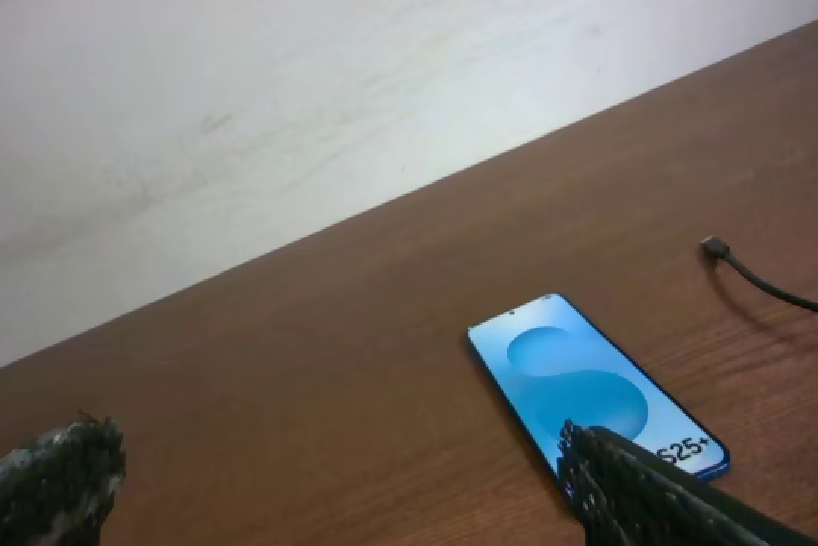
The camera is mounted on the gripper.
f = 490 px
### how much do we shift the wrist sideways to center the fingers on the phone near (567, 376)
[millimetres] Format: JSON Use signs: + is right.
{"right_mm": 131}

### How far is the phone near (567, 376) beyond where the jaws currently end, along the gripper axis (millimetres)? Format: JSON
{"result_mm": 168}

